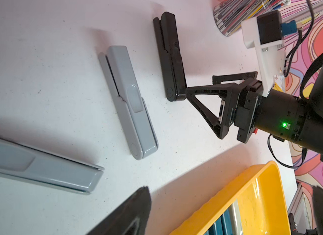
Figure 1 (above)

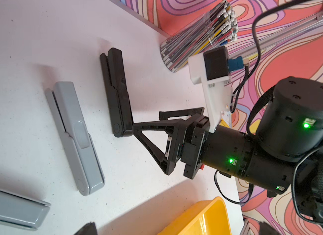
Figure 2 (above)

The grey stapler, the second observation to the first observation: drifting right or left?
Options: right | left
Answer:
right
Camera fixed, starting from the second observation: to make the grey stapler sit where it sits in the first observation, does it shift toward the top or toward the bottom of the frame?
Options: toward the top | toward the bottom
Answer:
toward the top
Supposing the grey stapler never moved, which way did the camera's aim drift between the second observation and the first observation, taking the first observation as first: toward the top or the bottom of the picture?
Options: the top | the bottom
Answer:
the top
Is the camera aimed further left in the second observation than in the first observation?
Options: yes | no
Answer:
no
